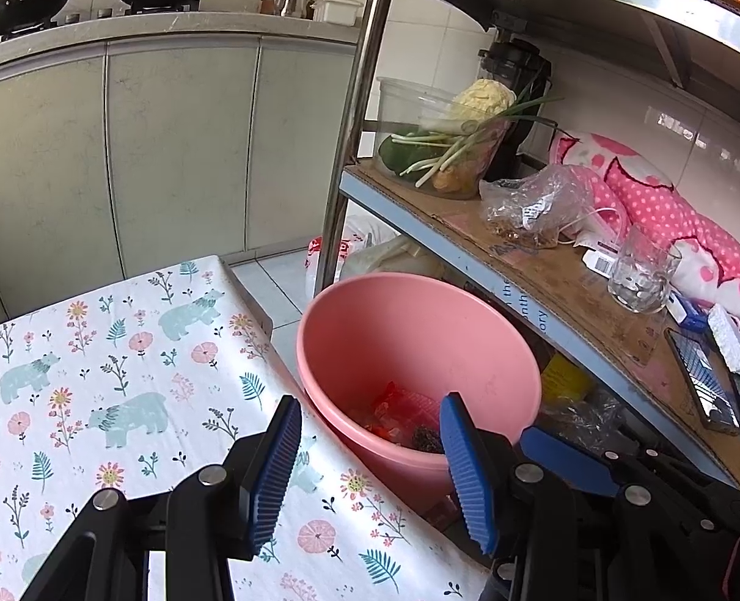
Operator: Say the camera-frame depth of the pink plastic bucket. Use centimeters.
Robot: Seen from the camera, the pink plastic bucket lies at a depth of 42.9 cm.
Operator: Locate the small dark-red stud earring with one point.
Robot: I can't answer that: there isn't a small dark-red stud earring in the photo.
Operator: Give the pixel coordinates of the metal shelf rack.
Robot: (560, 292)
